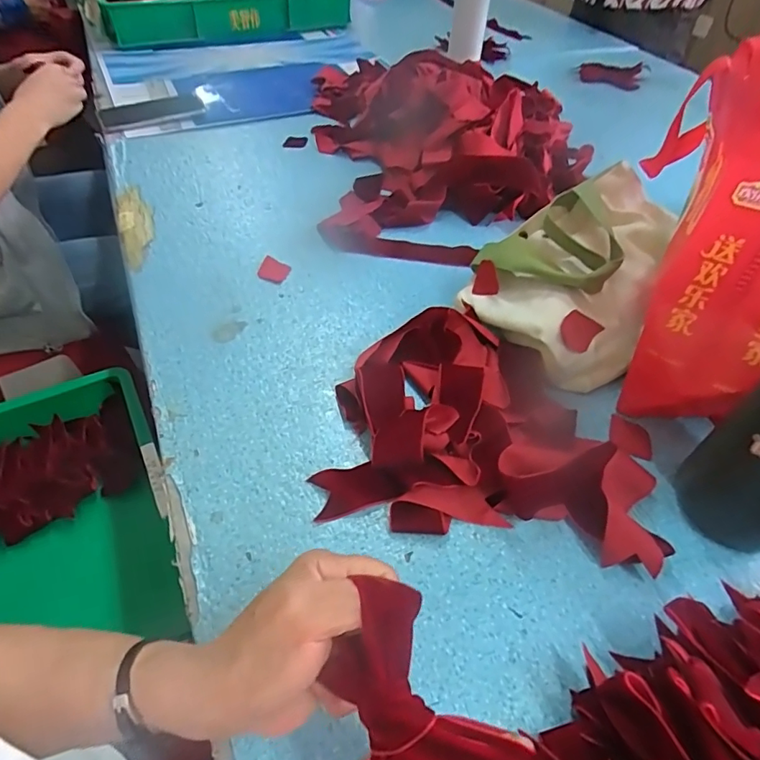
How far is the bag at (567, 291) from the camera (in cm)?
49.9
